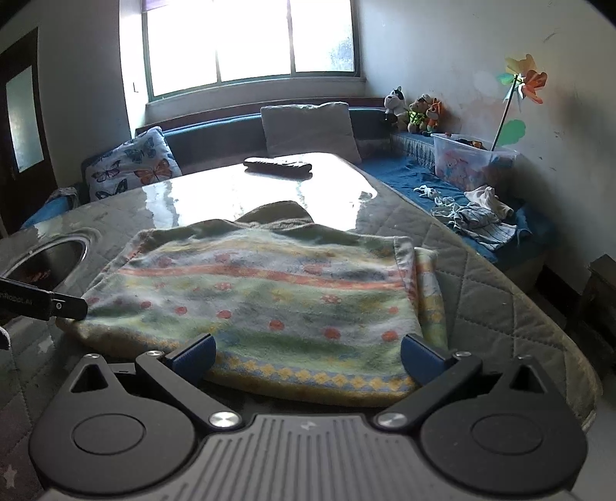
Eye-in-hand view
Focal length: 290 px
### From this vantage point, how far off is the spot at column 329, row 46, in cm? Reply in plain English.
The camera sees the spot at column 329, row 46 at a depth of 222.7 centimetres.

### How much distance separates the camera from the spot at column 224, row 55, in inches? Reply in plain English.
The distance from the camera to the spot at column 224, row 55 is 81.3 inches.

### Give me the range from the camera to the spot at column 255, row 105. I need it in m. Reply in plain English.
The spot at column 255, row 105 is at a depth of 2.051 metres.

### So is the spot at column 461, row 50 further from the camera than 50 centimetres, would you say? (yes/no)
Yes.

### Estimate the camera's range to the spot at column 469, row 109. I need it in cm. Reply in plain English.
The estimated depth of the spot at column 469, row 109 from the camera is 130.9 centimetres.

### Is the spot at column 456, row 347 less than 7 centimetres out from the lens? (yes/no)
No.

